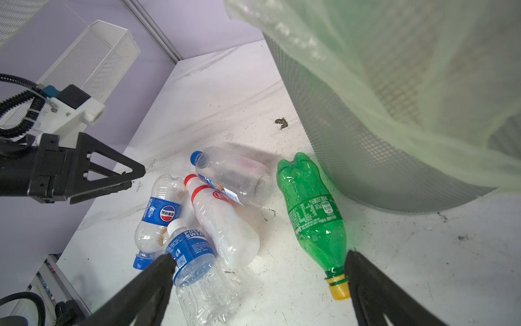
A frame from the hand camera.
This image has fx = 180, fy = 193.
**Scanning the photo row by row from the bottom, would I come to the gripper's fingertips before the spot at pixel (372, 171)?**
Yes.

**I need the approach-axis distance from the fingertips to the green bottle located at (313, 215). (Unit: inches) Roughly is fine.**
4 in ahead.

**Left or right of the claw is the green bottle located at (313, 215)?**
The answer is right.

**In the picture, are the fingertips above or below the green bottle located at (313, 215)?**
The fingertips appear below the green bottle located at (313, 215) in the picture.

